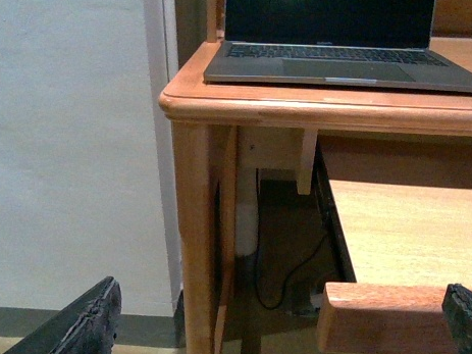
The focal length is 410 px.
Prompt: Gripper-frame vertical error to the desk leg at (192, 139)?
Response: Move the gripper 7 centimetres down.

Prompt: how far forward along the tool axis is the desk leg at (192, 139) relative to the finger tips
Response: 31 centimetres in the pointing direction.

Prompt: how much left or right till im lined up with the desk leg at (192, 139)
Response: Probably 6 centimetres to the left.

